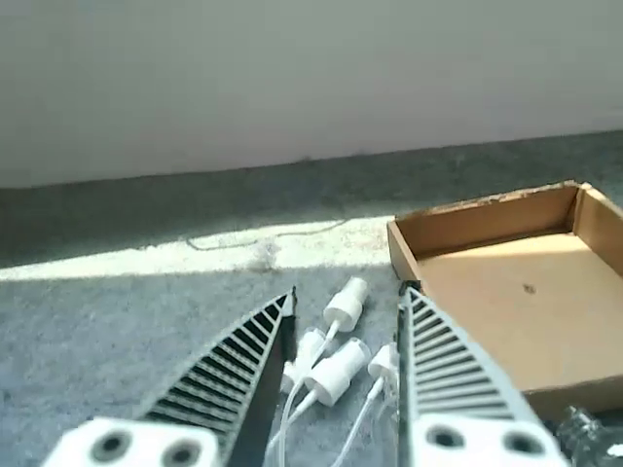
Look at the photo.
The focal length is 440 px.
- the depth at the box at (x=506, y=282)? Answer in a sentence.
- In this image, the depth of the box at (x=506, y=282) is roughly 31.3 centimetres.
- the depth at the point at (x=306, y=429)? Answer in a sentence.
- In this image, the depth of the point at (x=306, y=429) is roughly 24.8 centimetres.
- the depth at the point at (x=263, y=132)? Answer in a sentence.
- In this image, the depth of the point at (x=263, y=132) is roughly 47.4 centimetres.
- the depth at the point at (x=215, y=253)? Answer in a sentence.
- In this image, the depth of the point at (x=215, y=253) is roughly 38.3 centimetres.
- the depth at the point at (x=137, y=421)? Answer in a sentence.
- In this image, the depth of the point at (x=137, y=421) is roughly 8.1 centimetres.
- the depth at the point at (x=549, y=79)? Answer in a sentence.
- In this image, the depth of the point at (x=549, y=79) is roughly 43.4 centimetres.
